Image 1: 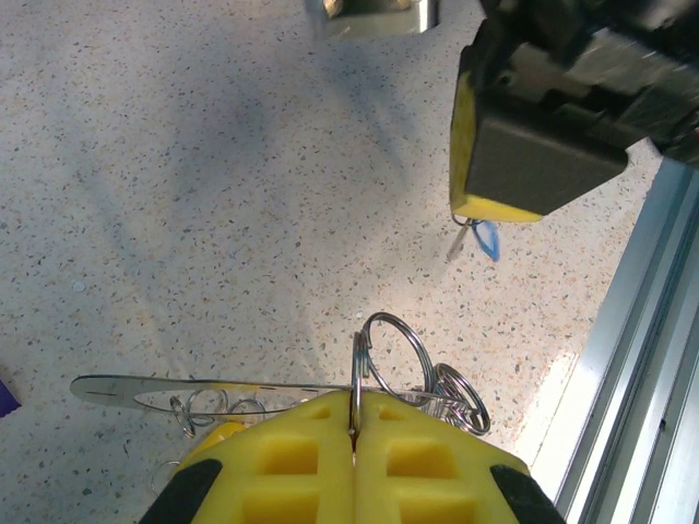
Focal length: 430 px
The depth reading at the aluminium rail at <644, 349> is 27.1 cm.
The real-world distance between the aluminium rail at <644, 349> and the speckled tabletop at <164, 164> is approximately 34.8 cm.
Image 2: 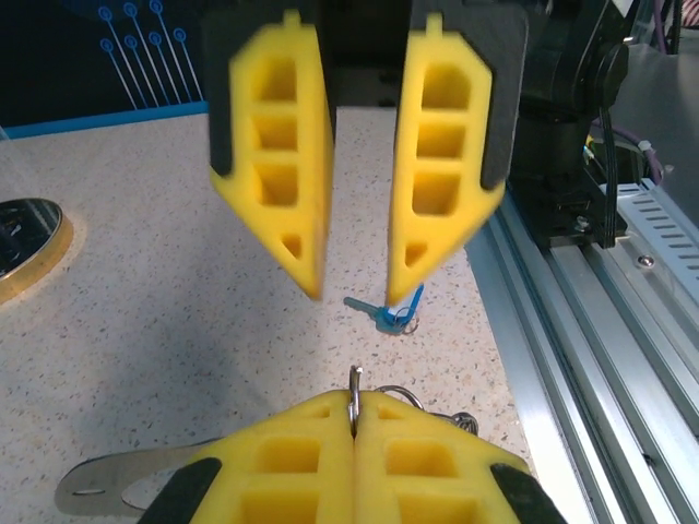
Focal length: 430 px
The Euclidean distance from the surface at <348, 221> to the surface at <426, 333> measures 14.1 cm.
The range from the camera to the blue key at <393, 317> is 29.6 cm.
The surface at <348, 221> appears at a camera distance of 38.7 cm.
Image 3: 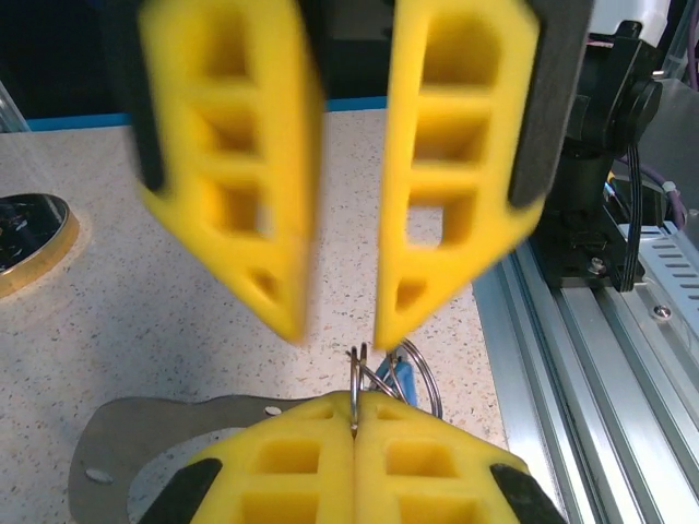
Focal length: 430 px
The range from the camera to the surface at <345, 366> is 28.3 cm.
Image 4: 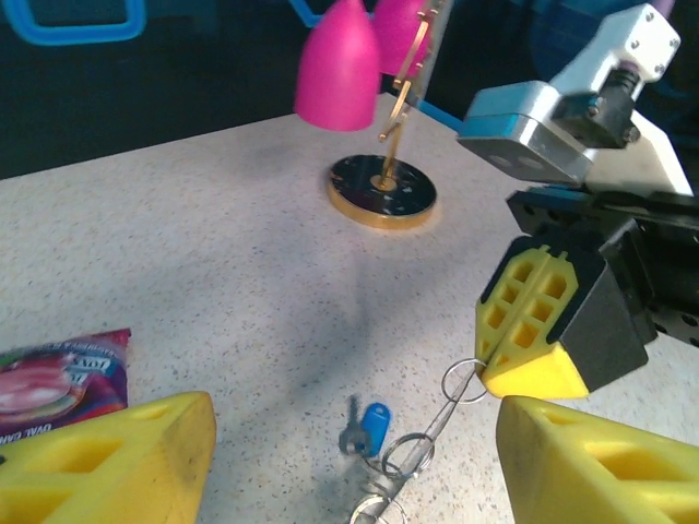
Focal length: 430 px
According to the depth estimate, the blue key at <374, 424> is 34.6 cm from the camera.
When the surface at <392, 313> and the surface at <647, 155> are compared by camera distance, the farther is the surface at <392, 313>.
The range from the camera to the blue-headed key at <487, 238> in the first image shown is 29.4 cm.
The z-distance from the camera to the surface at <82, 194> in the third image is 48.4 cm.
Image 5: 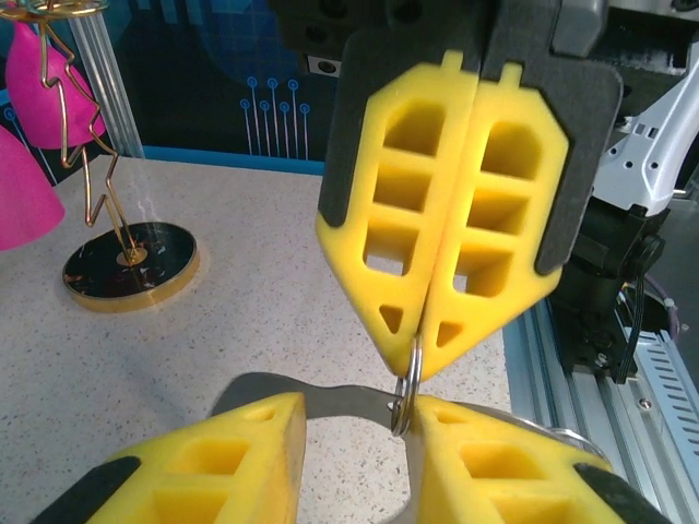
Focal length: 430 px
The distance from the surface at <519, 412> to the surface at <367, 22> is 38.1 cm.
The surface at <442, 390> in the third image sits 26.4 cm from the camera.
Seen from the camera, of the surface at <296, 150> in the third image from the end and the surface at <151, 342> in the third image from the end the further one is the surface at <151, 342> in the third image from the end.
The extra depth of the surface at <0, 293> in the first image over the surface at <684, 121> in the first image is 14.8 cm.
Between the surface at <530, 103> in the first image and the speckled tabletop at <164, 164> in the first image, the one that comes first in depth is the surface at <530, 103> in the first image.
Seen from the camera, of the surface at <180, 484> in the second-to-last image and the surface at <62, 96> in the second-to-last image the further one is the surface at <62, 96> in the second-to-last image.
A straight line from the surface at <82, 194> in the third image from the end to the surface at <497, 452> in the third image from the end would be 54.3 cm long.
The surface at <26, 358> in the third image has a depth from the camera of 31.1 cm.
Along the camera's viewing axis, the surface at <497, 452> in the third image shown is 6.7 cm out.
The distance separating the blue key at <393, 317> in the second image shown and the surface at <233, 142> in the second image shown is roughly 21.7 cm.
